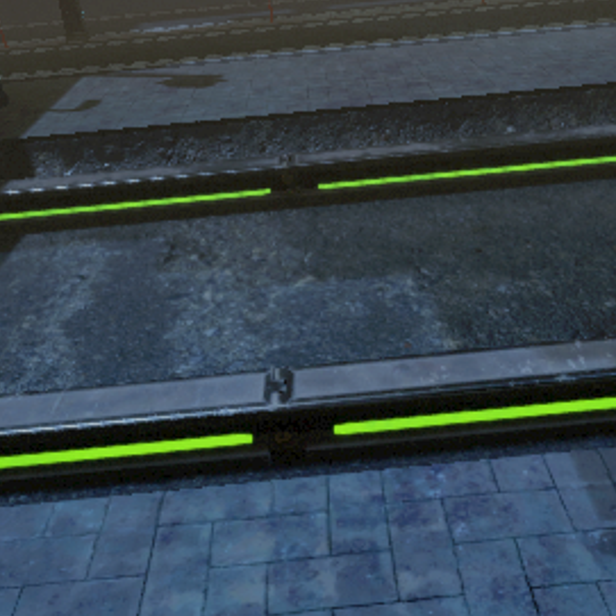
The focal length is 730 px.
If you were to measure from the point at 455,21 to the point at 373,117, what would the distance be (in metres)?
8.24

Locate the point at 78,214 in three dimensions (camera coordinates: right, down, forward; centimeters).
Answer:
(-400, -163, 1311)

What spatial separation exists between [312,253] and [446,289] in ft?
7.79

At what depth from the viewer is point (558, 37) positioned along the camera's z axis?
57.9 ft

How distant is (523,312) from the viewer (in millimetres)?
9230

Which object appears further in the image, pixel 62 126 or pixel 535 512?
pixel 62 126

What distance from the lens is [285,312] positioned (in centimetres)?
987

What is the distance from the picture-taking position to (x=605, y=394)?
7.20 metres

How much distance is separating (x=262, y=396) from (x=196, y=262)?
4807 mm

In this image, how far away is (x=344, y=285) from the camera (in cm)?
1035

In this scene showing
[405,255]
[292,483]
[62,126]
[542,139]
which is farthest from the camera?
[62,126]

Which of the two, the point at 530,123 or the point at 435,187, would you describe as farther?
the point at 530,123

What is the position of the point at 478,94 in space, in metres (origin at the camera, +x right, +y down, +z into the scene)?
(3.35, -4.14, 14.06)

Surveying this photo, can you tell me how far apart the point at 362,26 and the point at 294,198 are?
10.4m

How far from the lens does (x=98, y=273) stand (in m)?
11.5

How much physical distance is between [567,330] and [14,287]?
8.08 m

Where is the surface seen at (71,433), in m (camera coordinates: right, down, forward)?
(-2.23, 1.20, 7.05)

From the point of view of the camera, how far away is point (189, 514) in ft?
17.6

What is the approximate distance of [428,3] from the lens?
23492mm

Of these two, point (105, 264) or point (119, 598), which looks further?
point (105, 264)

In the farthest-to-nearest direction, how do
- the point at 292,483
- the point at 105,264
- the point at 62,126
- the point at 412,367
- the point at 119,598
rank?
the point at 62,126 → the point at 105,264 → the point at 412,367 → the point at 292,483 → the point at 119,598

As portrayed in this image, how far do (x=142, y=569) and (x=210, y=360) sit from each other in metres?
4.24

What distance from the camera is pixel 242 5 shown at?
26.5 meters
